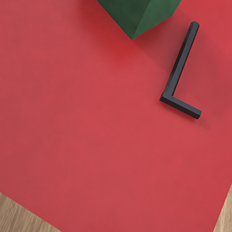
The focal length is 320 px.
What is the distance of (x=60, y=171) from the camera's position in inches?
8.64

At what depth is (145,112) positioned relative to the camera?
249mm

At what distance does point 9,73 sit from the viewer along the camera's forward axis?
0.236 metres

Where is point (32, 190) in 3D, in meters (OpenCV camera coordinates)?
(-0.052, 0.047, 0.212)

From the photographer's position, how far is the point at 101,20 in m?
0.270

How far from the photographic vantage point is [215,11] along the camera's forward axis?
30.5cm

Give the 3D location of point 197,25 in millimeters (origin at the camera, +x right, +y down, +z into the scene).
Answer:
(73, -81, 283)

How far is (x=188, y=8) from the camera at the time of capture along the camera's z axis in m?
0.298

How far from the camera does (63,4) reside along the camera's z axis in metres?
0.267

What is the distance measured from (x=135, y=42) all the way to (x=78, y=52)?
0.050 meters

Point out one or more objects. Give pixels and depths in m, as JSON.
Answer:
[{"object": "hex key", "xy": [177, 73], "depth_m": 0.259}]

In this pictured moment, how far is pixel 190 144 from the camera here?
9.76 inches
